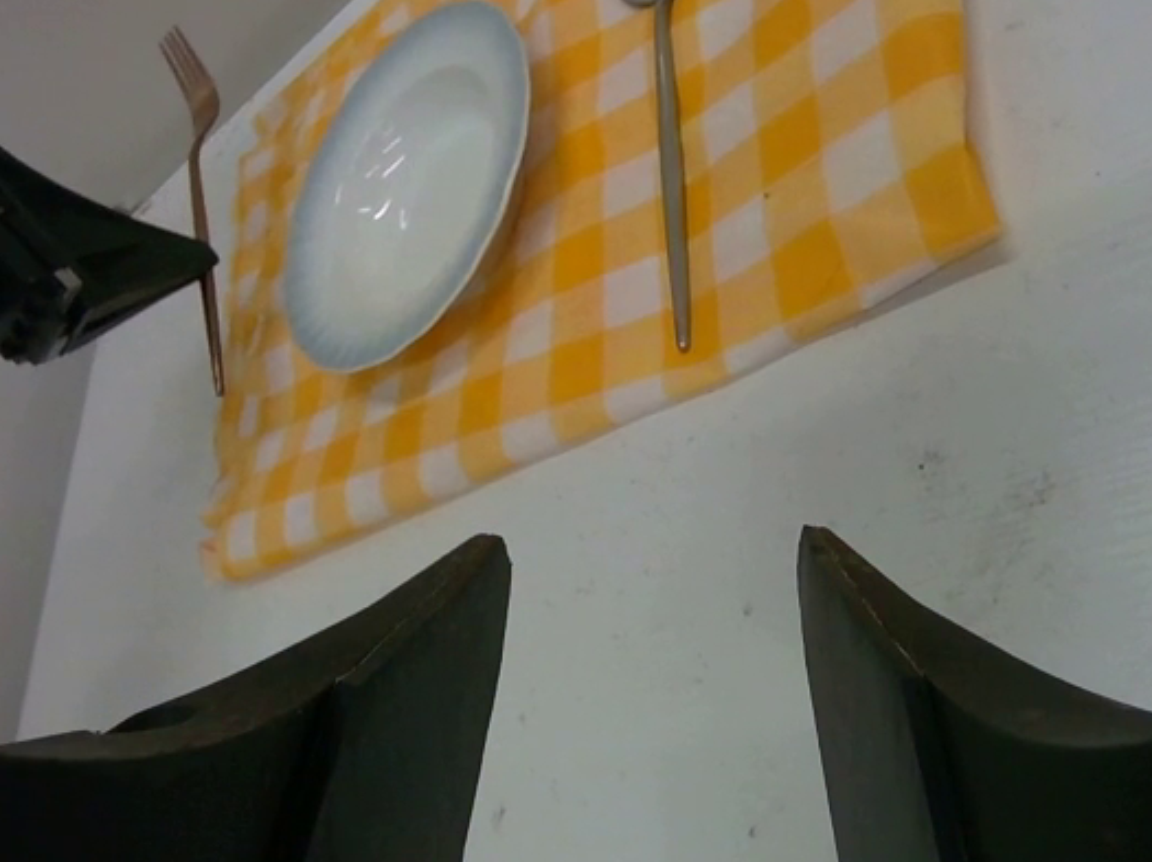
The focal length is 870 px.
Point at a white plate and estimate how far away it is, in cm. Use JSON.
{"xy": [407, 196], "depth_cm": 43.1}
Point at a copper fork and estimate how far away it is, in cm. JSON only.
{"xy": [198, 86], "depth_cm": 67.3}
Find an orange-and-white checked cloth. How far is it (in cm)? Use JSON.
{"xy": [837, 185], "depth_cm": 26.4}
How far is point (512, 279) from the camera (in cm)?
36.7
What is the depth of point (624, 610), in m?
0.296
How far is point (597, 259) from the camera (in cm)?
33.8
